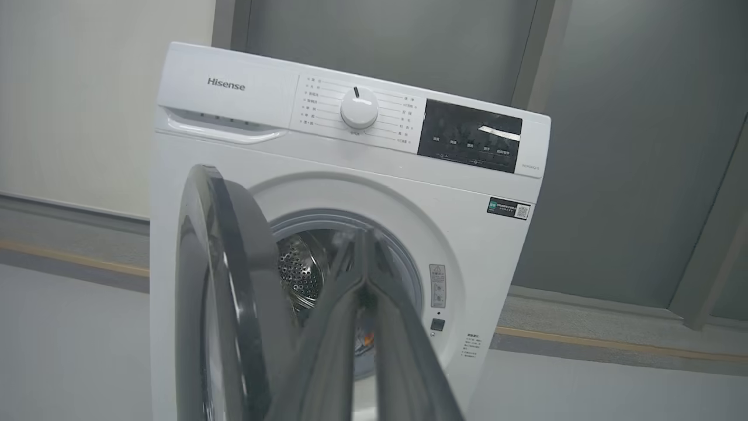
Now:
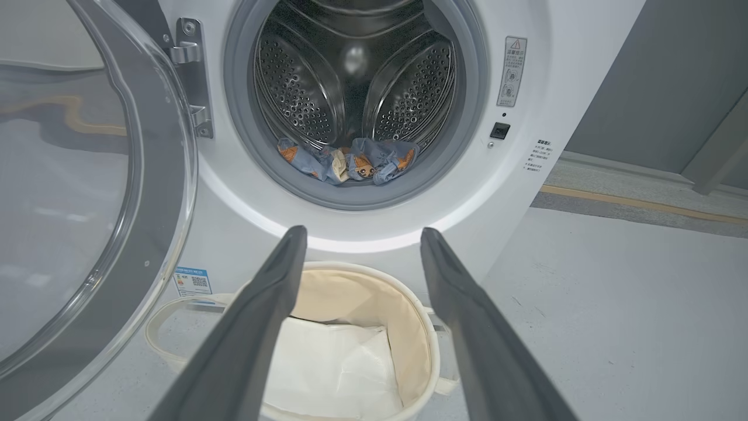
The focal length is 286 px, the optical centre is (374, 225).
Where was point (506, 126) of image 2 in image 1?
[442, 321]
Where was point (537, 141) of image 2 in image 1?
[467, 335]
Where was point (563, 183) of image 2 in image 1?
[546, 327]
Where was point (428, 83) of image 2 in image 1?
hidden
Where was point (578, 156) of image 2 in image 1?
[559, 297]
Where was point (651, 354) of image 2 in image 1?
out of view
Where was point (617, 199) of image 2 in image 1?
[604, 343]
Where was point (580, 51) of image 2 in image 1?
[483, 275]
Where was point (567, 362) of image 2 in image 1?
out of view
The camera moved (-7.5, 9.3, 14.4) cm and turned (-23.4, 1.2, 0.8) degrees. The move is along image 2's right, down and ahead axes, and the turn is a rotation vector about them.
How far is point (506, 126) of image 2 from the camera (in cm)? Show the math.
In image 1: (442, 321)
Lens distortion: small
Corrected for the turn = (442, 321) rotated by (23.4, -1.2, -0.8) degrees = (433, 200)
Disparity in y = 200 - 126 = 74 px
Pixels from centre = 200 - 225 = -25 px
Depth = (focal length * move down - pixels from centre * move ahead) / disparity = (286 * 9.3 - (-25) * 14.4) / 74 = (2659.8 - (-360)) / 74 = 3019.8 / 74 = 40.8 cm
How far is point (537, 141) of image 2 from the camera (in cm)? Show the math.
In image 1: (467, 335)
Lens distortion: small
Corrected for the turn = (467, 335) rotated by (23.4, -1.2, -0.8) degrees = (455, 212)
Disparity in x = 455 - 537 = -82 px
Pixels from centre = 455 - 374 = 81 px
Depth = (focal length * move right - pixels from centre * move ahead) / disparity = (286 * (-7.5) - 81 * 14.4) / (-82) = (-2145 - 1166.4) / (-82) = -3311.4 / (-82) = 40.4 cm
